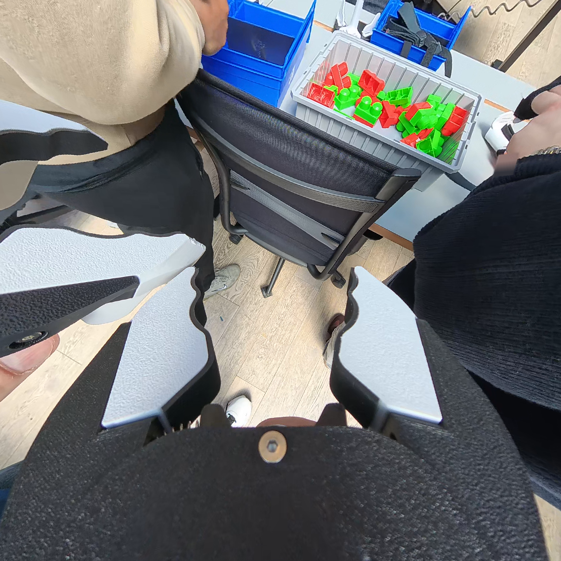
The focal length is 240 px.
The point at (360, 330): less than 50 millimetres from camera? (yes/no) No
The point at (215, 438): more than 100 millimetres from the lens or not? (yes/no) No
At what distance from the camera does the point at (183, 330) appear in millimeters? Number only. 83
From where this photo was taken, how far away is the point at (356, 380) in millimeters? Number only. 67
Please determine how far apart the point at (356, 380) and the point at (448, 500) are. Use millimeters. Number only. 28
Can you see whether the point at (448, 500) or the point at (6, 472) is farther from the camera? point at (6, 472)
What's the spatial distance between the point at (6, 472) and the point at (142, 337) in millimeters? Number only. 520
